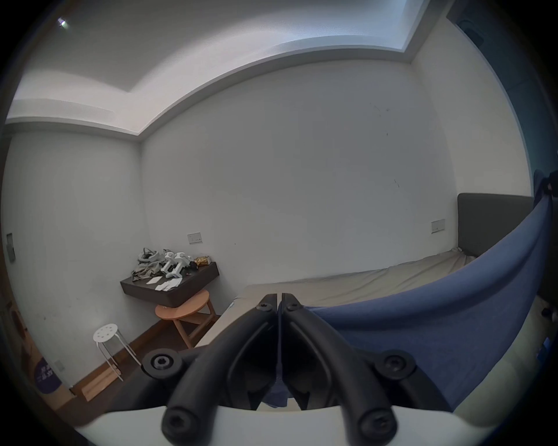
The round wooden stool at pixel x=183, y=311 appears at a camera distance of 85.6cm.
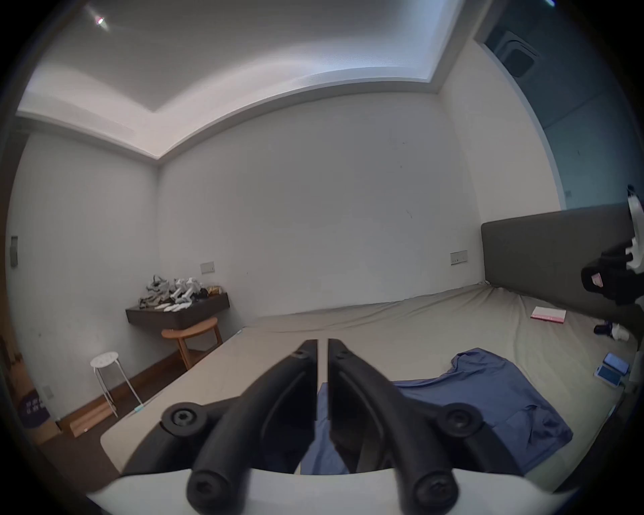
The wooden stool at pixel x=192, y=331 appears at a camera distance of 97.7cm.
